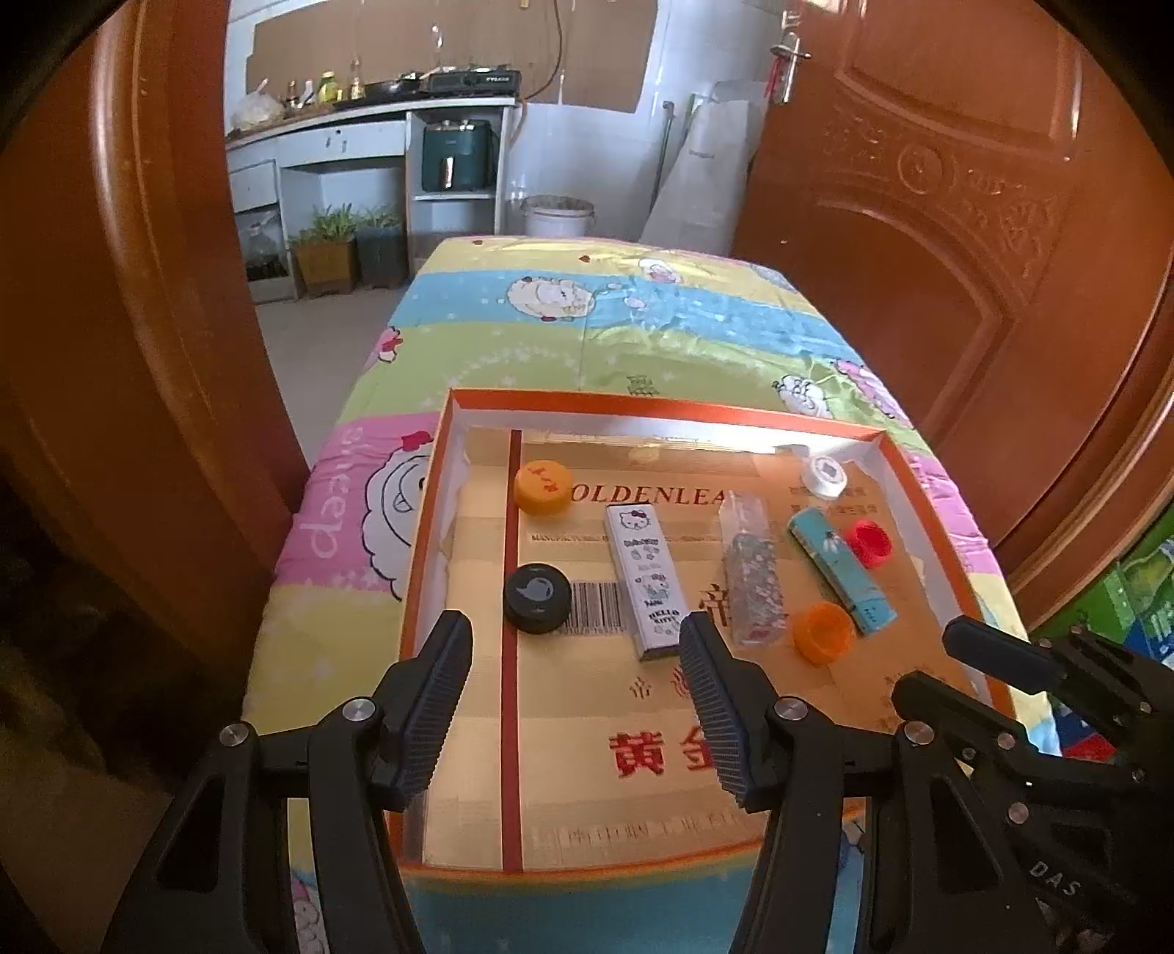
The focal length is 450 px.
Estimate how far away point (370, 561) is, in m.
0.20
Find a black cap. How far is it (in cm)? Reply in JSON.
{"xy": [536, 594], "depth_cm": 18.7}
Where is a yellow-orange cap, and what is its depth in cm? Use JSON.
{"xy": [544, 485], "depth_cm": 22.6}
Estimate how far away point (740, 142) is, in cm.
100.3
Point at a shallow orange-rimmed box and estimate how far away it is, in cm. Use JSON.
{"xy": [503, 839], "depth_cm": 11.9}
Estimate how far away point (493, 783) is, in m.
0.14
